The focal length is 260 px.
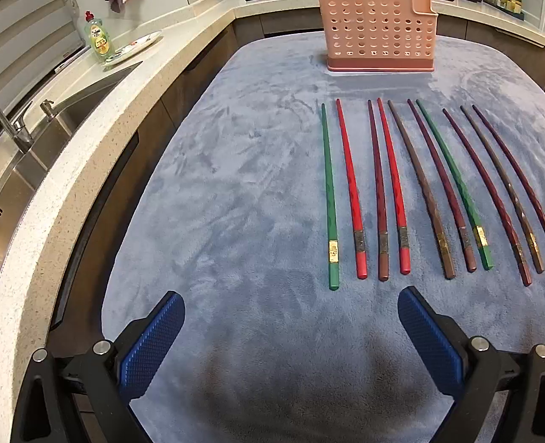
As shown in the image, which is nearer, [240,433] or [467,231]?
[240,433]

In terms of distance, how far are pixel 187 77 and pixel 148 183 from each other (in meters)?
0.304

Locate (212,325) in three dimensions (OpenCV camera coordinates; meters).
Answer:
(-0.048, 0.083, 0.192)

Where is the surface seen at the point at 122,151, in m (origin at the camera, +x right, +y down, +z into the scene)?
(-0.213, -0.096, 0.316)

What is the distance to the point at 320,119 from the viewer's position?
0.297 metres

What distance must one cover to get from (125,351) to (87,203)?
262mm

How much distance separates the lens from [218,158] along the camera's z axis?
0.297 m

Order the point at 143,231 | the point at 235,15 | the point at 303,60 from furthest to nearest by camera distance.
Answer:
the point at 235,15 → the point at 303,60 → the point at 143,231

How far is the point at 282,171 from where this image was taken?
10.32 inches

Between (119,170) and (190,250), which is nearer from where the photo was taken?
(190,250)

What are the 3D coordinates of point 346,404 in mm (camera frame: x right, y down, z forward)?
(47, 124, 139)

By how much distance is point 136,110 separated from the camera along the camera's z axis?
328 mm

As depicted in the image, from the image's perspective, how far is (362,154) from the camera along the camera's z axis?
0.825 ft

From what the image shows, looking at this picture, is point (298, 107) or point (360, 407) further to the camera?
point (298, 107)

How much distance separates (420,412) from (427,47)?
46.4 cm

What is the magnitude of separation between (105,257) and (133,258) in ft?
0.270

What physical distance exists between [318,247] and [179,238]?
135mm

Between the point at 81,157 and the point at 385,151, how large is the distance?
14.28 inches

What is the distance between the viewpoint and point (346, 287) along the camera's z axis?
0.186 m

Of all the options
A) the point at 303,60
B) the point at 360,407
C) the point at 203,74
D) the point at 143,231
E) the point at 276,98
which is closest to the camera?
the point at 360,407

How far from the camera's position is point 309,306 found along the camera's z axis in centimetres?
18.4

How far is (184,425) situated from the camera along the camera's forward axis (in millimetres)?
149

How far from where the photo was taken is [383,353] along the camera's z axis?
15.2 centimetres
